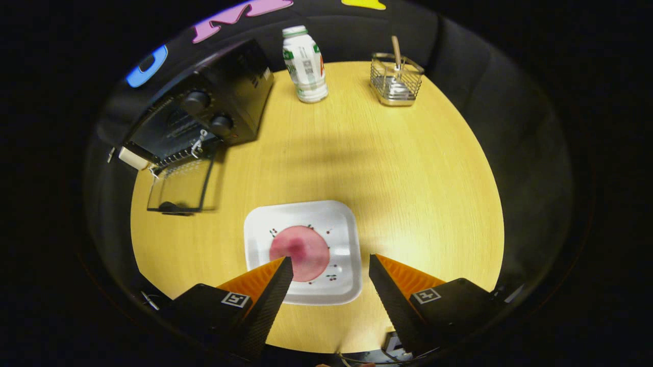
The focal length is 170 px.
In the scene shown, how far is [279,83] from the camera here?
33.1 cm

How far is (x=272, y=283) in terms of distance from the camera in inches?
3.68

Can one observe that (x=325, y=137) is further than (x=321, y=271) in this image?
Yes

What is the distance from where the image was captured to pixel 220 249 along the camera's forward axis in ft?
0.751

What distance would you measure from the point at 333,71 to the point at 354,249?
1.516 feet

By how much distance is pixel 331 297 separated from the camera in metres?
0.183

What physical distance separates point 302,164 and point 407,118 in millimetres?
209

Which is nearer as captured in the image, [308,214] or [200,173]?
[308,214]

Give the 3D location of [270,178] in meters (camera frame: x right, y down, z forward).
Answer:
(-0.096, -0.021, 0.250)

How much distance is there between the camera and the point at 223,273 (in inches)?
8.47

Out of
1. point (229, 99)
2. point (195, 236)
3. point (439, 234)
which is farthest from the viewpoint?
point (195, 236)

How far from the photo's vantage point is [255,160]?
0.263 metres

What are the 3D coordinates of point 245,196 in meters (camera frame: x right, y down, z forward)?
(-0.139, 0.012, 0.247)

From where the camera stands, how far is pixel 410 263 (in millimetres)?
193

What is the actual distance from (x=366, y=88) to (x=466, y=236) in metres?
0.379

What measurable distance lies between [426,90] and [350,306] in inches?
19.86

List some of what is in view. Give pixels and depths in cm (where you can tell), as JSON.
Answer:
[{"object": "tabletop", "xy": [408, 167], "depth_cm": 22.9}, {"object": "white square plate", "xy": [339, 224], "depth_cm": 21.5}, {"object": "food", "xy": [301, 250], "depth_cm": 20.4}, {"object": "white plastic bottle", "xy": [304, 63]}, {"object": "toaster oven", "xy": [215, 109], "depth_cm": 16.8}, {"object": "wire basket", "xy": [397, 81]}]

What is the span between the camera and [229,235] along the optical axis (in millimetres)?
234
